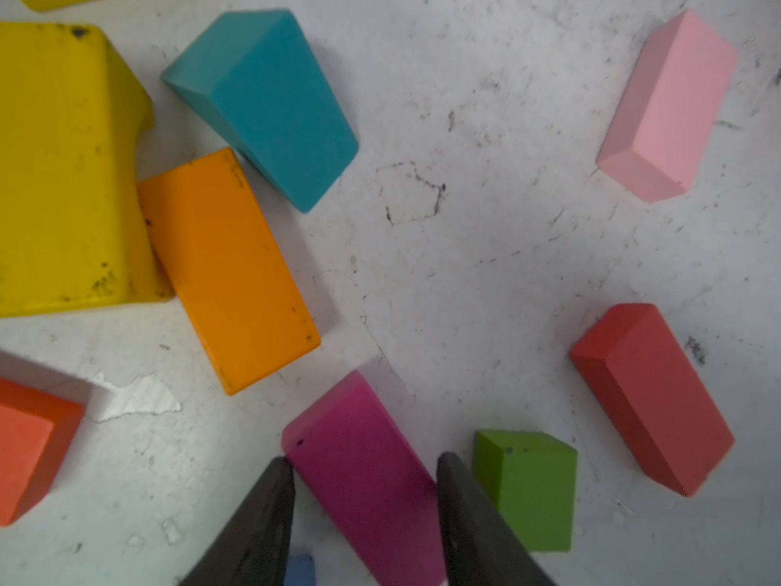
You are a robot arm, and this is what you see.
In image terms, which way, right or left, should the gripper shift to go from the teal block at x=246, y=76 over to the red block at x=629, y=359?
Right.
Horizontally speaking, is the pink block at x=672, y=100 between the green block at x=522, y=465 and the left edge of the image?
No.
If this image were projected onto a thin screen and watched from behind the screen, would the teal block at x=246, y=76 appear to the left or right of the red block at x=629, y=359?
Right.
If this photo were rotated 180 degrees, would the green block at x=522, y=465 end up to the left or right of the pink block at x=672, y=100?
Right.
With y growing downward, would a filter keeping objects whose y is greater than the y of the green block at x=522, y=465 keep the teal block at x=246, y=76?
No.
